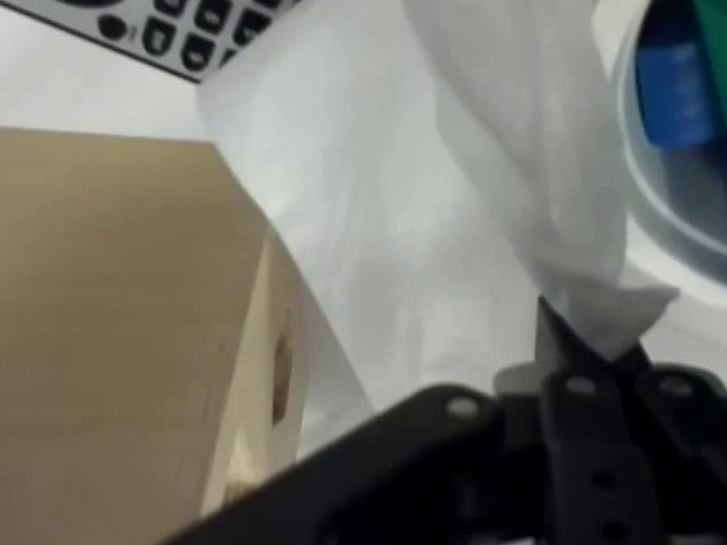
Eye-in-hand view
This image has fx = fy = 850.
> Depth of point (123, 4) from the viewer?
roughly 199 millimetres
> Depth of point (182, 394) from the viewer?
roughly 212 millimetres
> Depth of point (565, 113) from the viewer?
roughly 146 millimetres
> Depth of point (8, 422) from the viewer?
roughly 207 millimetres
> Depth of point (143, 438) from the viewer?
roughly 205 millimetres
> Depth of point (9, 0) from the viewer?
roughly 201 millimetres
